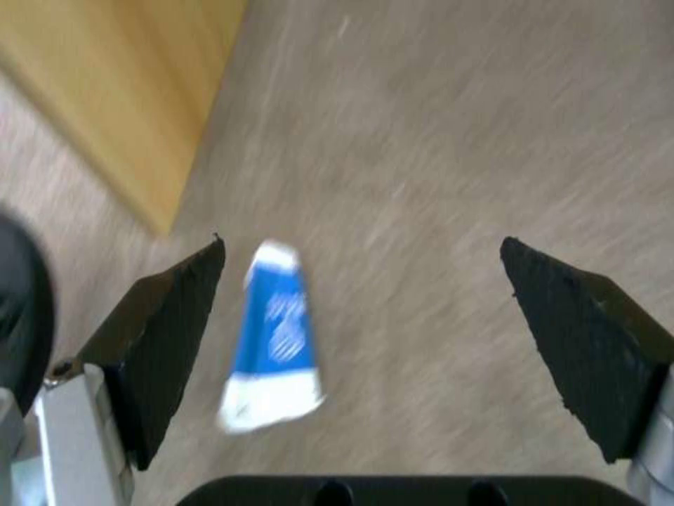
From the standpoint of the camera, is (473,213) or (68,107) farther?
(473,213)

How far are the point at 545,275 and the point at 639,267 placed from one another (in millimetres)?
271

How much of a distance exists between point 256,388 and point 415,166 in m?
0.23

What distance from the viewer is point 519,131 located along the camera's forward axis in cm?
36.2

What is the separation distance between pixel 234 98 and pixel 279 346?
28.0cm

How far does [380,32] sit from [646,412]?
45.0 cm

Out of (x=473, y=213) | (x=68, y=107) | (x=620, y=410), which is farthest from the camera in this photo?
(x=473, y=213)

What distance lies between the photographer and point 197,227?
1.271 feet

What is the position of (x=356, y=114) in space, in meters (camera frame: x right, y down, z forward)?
(0.019, -0.121, 0.407)

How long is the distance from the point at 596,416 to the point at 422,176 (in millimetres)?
291

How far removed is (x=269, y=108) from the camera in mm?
434

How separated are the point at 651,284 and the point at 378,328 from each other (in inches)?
9.05

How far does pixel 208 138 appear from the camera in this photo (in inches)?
17.09

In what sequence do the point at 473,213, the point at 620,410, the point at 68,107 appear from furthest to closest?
the point at 473,213
the point at 68,107
the point at 620,410

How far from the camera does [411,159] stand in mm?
371

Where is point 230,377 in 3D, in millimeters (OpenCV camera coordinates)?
(-103, 89, 320)

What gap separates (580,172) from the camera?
13.12 inches

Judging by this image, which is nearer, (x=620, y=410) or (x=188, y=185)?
(x=620, y=410)

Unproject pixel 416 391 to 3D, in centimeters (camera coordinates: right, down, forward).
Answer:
(6.5, 9.0, 29.0)

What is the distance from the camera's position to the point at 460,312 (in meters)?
0.31

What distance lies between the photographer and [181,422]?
0.31 m

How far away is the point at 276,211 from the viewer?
374mm

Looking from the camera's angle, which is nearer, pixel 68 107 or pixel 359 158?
pixel 68 107
